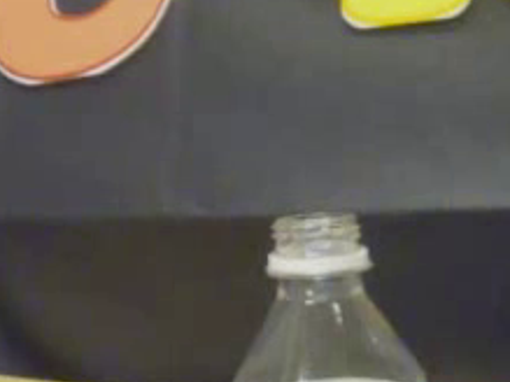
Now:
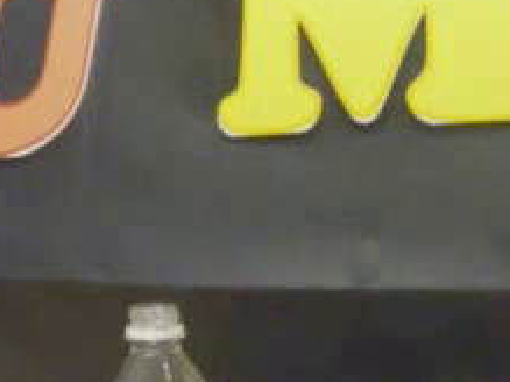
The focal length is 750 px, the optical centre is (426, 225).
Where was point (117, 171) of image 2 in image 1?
[218, 81]
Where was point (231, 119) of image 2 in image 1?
[360, 8]
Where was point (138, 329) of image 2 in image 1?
[291, 259]
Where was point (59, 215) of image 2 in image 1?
[150, 139]
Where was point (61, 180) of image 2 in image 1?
[150, 98]
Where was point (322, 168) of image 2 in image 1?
[478, 64]
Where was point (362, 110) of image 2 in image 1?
out of view
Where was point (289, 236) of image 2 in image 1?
[444, 146]
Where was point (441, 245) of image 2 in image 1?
out of view
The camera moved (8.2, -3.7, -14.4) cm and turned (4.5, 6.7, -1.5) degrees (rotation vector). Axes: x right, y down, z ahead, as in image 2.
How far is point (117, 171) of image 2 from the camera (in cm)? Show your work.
Match in image 1: (218, 81)
Lens distortion: too large to triangulate
Depth by eye ≈ 79.8 cm
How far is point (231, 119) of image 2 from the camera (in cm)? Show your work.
Match in image 1: (360, 8)
Lens distortion: too large to triangulate
Depth by eye ≈ 76.9 cm
